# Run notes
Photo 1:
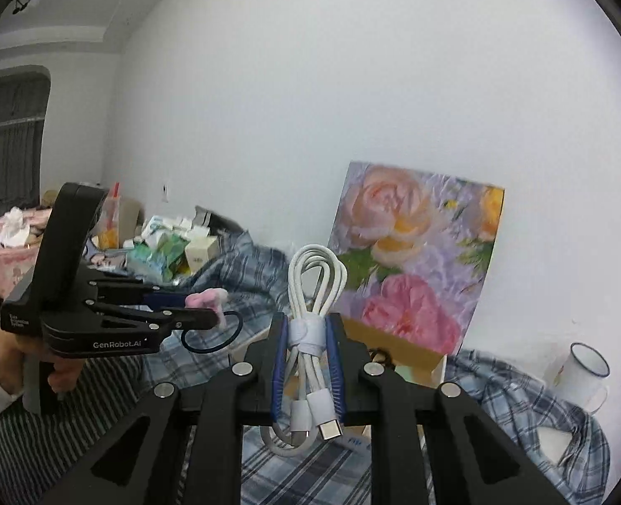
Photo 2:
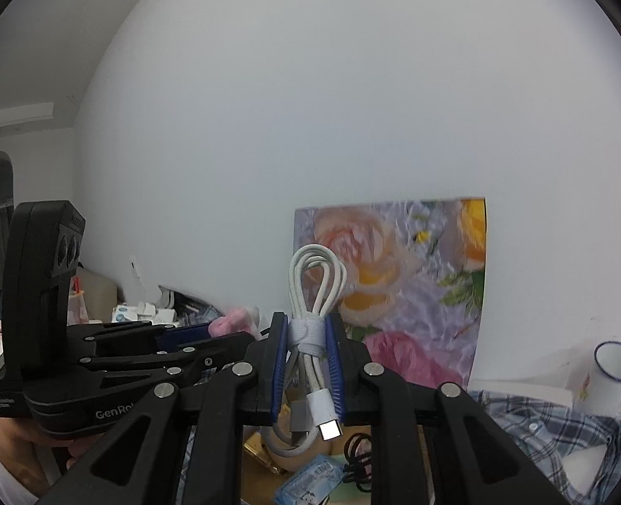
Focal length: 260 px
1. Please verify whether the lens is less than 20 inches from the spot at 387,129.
yes
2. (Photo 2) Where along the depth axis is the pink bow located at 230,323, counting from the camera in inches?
6.4 inches
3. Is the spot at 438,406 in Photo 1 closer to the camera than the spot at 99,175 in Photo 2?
yes
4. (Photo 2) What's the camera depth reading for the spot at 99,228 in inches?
45.5 inches
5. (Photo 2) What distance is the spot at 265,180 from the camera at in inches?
18.2 inches
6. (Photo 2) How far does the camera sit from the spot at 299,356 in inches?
4.4 inches
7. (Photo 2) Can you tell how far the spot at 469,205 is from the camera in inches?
10.9 inches
